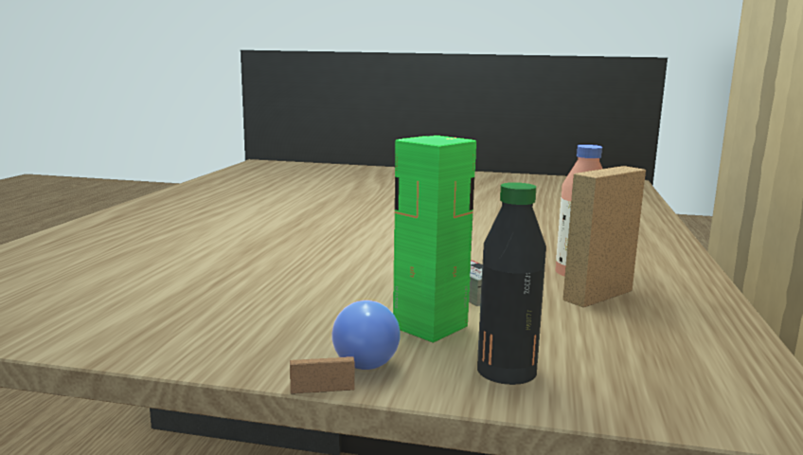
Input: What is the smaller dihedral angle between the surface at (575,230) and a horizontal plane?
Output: 90 deg
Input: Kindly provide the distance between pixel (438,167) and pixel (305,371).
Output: 21.7 cm
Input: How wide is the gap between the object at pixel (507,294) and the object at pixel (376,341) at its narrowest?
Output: 7.1 cm
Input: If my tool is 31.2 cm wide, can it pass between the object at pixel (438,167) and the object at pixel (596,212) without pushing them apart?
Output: No
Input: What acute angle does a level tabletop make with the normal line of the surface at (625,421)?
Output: 90 deg
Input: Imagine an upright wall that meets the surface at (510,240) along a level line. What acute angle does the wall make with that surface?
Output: 22 deg
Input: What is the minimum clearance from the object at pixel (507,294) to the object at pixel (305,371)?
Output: 11.4 cm
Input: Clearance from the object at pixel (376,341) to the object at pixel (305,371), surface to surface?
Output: 0.8 cm
